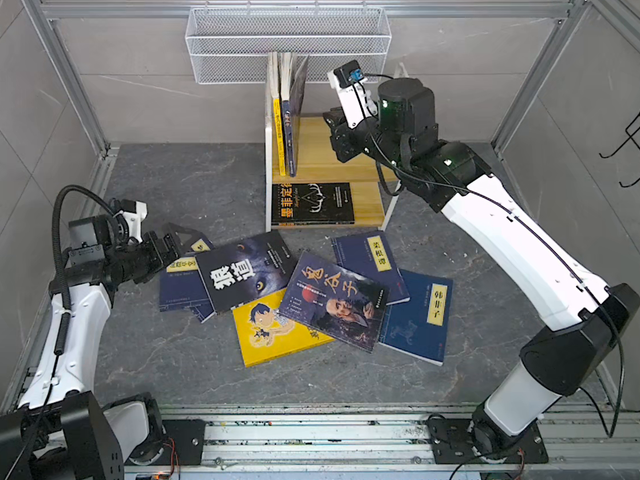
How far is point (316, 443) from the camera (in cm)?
75.9
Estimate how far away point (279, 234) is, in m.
1.021
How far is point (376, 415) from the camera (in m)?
0.793
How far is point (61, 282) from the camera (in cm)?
57.4
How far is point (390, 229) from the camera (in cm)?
104.0
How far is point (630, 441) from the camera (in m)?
0.764
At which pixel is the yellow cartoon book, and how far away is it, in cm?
(265, 336), 86.1 cm
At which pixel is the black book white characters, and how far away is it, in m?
(234, 276), 0.927 m
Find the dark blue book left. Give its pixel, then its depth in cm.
(182, 285), 93.2 cm
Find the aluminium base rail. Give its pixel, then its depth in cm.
(343, 453), 74.0 cm
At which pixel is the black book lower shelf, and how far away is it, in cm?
(315, 203), 103.8 cm
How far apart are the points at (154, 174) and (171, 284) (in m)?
0.356
